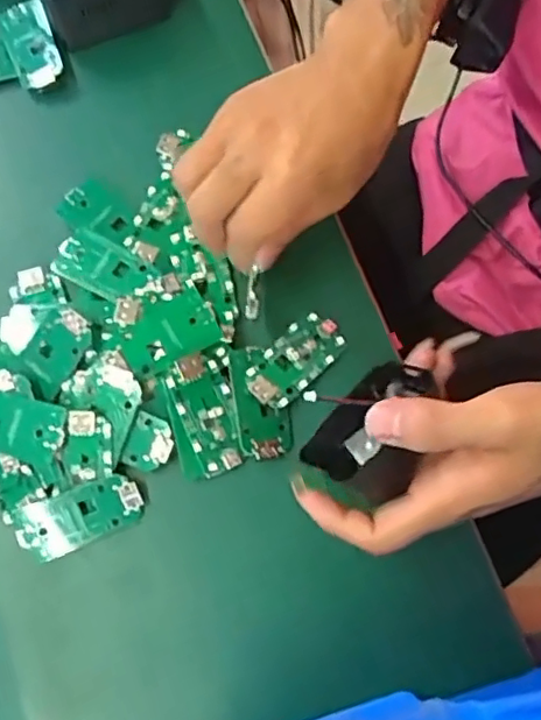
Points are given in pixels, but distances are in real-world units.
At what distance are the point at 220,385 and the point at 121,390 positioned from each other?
0.053 m

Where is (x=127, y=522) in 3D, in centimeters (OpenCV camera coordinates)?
(-7.6, 8.7, 35.6)

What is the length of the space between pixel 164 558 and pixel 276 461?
0.264ft

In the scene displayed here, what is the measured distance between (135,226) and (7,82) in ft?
0.443

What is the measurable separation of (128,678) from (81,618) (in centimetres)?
4.1

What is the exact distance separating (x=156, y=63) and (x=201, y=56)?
0.034 meters

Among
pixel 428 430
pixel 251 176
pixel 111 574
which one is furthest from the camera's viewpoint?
pixel 111 574

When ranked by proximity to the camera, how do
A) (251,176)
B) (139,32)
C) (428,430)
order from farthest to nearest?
(139,32) > (251,176) > (428,430)

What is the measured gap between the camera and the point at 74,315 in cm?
35.6

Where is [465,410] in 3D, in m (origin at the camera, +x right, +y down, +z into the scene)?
(0.082, 0.021, 0.274)

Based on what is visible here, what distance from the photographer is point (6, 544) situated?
36.5 cm

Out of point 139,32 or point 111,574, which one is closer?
point 111,574

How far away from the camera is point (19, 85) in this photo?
1.416 ft

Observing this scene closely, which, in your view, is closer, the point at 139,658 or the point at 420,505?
the point at 420,505

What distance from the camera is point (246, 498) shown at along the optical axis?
366 mm

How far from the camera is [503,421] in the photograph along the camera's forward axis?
0.270 m

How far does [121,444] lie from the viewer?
0.355m

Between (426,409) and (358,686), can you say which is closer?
(426,409)

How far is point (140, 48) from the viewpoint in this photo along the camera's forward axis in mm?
453

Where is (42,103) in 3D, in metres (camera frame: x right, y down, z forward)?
(-0.148, -0.167, 0.433)

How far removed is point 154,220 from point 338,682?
283 millimetres

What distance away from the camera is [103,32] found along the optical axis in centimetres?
44.2

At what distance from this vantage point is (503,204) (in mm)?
458
